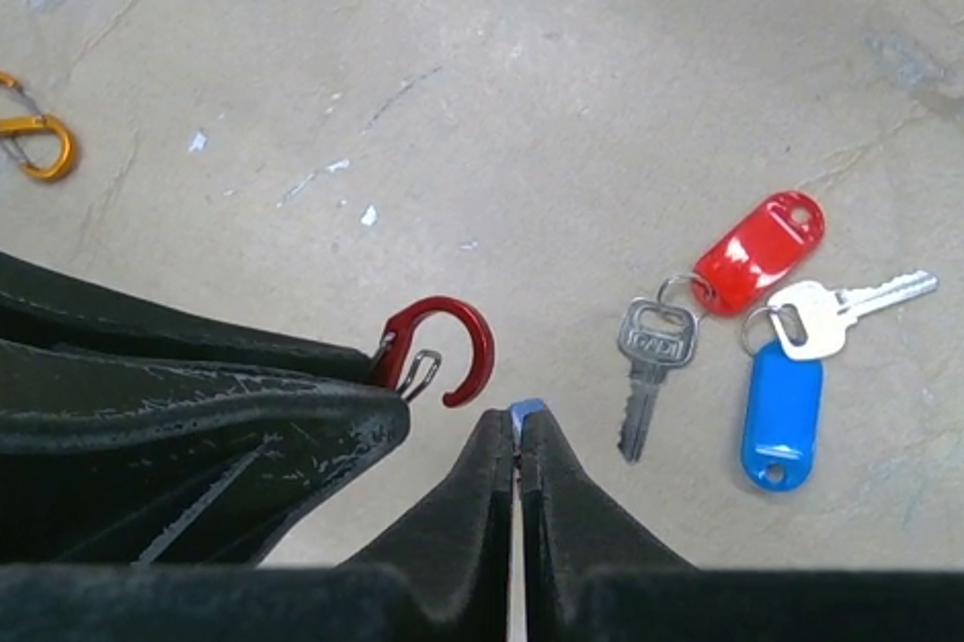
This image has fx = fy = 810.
I need to know whether the blue tag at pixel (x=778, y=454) is narrow enough for fingers that open to 0.99 centimetres. Is it? True or false? false
Is the width of the red-tagged key at pixel (x=782, y=230) shorter than 1 centimetre? True or false? false
Left or right: which way does the silver key at pixel (x=659, y=333) travel to reach the orange clip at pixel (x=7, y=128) in this shot? left
The orange clip is fixed in place; which horizontal direction should the blue tag be shifted to reach it? left
Where is the orange clip vertically in the frame compared to the silver key at pixel (x=659, y=333), up or down? up
Vertically in the frame, which direction is the silver key at pixel (x=659, y=333) from the red-tagged key at pixel (x=782, y=230): down or up? down
answer left or right: which way must the red-tagged key at pixel (x=782, y=230) move to be horizontally centred in the image? left
If the robot picked up the silver key at pixel (x=659, y=333) and carried it over to the blue tag, would it move up or down in the image? down
